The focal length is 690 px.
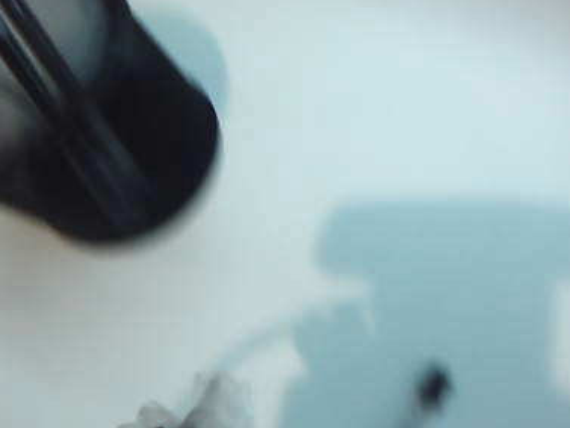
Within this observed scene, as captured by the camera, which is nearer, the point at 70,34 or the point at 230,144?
the point at 70,34

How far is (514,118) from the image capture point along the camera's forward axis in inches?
9.75

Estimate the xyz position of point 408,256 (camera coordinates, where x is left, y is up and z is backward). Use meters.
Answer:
(-0.043, -0.014, -0.242)

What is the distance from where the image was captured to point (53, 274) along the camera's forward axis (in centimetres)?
27.3

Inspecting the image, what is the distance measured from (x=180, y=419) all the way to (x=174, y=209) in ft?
0.247

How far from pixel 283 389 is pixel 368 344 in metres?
0.033

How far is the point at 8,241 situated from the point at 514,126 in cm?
20.4

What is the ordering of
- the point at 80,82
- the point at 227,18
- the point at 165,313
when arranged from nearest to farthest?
the point at 80,82 < the point at 165,313 < the point at 227,18

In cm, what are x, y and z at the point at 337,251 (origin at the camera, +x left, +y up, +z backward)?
(-1.9, -1.3, -24.8)

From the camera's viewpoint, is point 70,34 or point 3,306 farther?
point 3,306

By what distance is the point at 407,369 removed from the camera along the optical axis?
0.231 m

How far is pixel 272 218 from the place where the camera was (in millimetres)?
258

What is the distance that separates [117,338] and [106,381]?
16 millimetres

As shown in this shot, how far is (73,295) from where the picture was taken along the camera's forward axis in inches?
10.55

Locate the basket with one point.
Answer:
(17,102)

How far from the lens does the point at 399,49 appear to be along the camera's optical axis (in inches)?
10.50

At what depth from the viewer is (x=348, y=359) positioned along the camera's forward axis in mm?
236

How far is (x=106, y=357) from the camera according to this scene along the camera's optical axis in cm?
25.7
